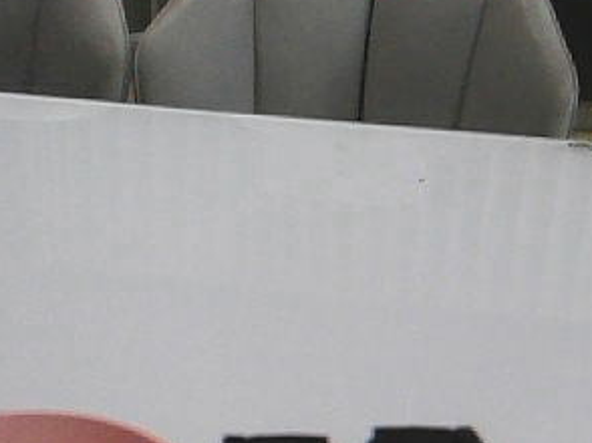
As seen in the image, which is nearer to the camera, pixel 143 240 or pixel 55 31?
pixel 143 240

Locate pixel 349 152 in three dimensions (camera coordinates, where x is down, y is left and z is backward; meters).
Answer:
(-0.056, -0.043, -0.800)

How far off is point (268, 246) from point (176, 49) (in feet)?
1.667

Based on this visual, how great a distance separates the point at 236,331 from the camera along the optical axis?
53.0 cm

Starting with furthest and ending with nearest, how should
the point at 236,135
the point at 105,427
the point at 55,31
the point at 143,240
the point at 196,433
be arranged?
the point at 55,31 → the point at 236,135 → the point at 143,240 → the point at 196,433 → the point at 105,427

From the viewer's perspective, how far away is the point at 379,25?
114.4 cm

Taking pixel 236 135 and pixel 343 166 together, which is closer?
pixel 343 166

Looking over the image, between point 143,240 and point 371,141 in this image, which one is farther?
point 371,141

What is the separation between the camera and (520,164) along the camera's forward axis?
79.3 centimetres

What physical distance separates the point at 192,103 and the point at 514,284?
58.6 centimetres

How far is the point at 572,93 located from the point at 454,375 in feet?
1.893

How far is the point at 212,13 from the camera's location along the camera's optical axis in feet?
3.628

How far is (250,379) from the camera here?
0.487 m

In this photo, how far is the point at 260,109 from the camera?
1147 mm

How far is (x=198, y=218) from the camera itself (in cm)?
66.4

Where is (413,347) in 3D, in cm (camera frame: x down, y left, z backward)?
(6.7, -6.3, -52.3)

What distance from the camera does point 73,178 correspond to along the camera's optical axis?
722 millimetres

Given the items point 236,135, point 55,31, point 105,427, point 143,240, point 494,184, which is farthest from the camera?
point 55,31

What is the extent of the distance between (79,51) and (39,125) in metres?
0.289

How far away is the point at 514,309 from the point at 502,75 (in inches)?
21.16

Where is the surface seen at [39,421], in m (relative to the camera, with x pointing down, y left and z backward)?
(0.072, 0.092, -0.360)

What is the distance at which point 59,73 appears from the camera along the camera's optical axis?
3.667 feet

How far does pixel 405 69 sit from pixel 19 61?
0.447 m
